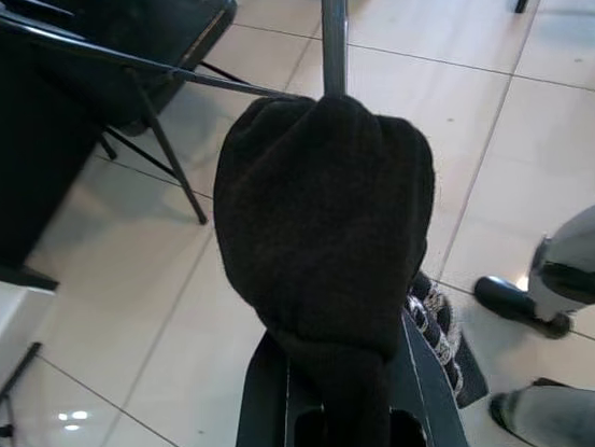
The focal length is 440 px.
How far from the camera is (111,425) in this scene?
38.67 inches

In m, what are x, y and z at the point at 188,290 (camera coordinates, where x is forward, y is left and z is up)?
(1.056, 0.260, -0.159)

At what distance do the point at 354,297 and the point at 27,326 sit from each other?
4.099 ft

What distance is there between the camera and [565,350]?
819 millimetres

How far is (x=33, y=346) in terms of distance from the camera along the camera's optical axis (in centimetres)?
110.5

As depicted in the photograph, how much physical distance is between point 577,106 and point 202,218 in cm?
89.8

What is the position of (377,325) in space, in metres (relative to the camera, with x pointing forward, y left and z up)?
(0.065, -0.012, -0.015)

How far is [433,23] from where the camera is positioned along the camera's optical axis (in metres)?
1.144

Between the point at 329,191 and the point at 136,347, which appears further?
the point at 136,347

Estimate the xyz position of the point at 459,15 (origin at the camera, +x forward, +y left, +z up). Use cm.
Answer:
(112.9, -42.5, 54.4)

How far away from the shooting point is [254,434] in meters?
0.068

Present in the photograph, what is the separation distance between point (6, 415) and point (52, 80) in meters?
0.798

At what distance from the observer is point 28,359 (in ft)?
3.594

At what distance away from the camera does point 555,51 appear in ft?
3.358

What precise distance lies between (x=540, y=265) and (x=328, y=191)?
59.5 centimetres

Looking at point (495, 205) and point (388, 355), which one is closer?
point (388, 355)

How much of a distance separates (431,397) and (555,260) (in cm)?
55.3

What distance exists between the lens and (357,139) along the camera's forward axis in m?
0.072

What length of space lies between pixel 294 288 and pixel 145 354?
41.80 inches

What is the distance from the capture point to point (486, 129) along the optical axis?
0.995 metres

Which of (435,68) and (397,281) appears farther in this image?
(435,68)
